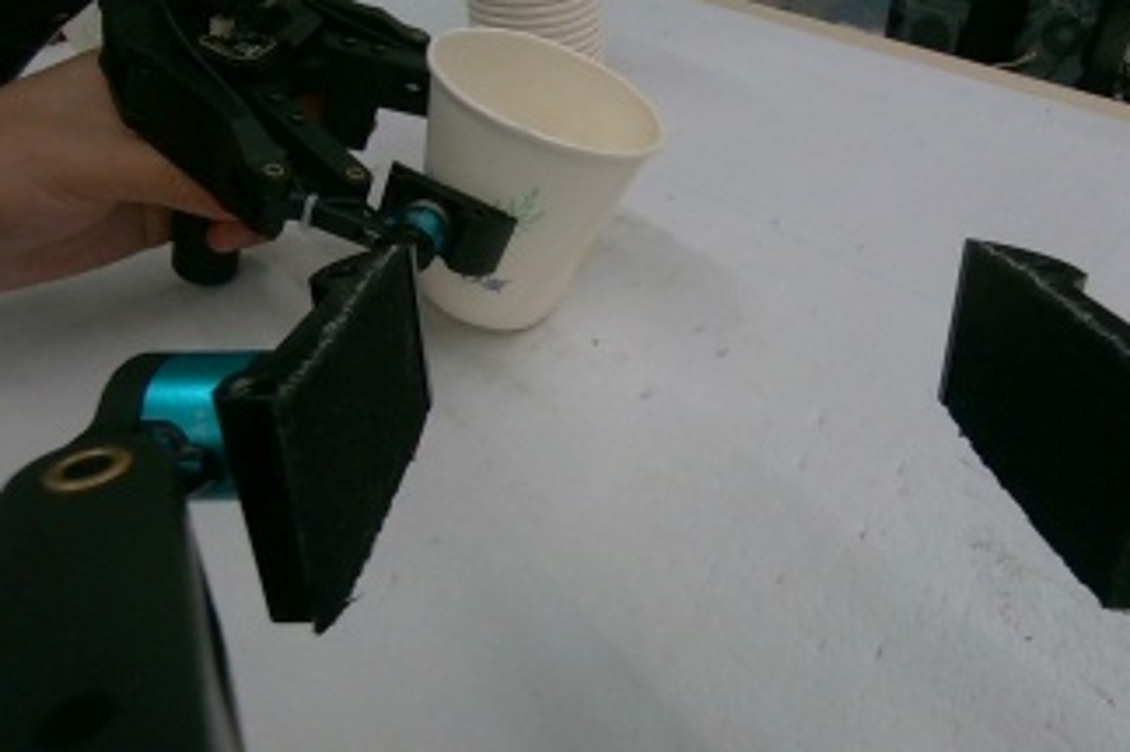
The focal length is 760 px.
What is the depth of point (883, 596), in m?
0.193
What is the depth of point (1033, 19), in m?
1.514
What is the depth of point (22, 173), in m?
0.223
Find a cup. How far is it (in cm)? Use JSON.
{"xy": [530, 82], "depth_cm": 27.0}
